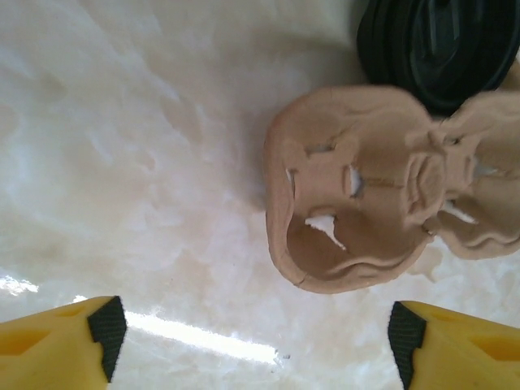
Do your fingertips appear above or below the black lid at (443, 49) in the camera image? below
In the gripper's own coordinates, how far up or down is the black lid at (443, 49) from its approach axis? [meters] up 0.069m
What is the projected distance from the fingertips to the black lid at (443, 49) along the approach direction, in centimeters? 14.0cm
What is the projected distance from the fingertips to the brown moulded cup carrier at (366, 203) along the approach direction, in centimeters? 12.0cm
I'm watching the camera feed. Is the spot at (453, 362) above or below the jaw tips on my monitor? below
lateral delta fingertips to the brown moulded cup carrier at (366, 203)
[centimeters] right 7.2cm
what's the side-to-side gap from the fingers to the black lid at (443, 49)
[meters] right 0.111m
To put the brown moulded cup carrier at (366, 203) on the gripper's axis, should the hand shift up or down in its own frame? down
